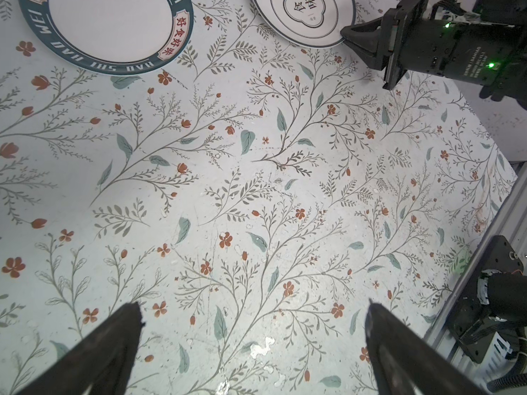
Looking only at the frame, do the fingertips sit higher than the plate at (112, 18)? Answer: No.
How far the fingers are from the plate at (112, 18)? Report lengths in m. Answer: 0.345m from the fingertips.
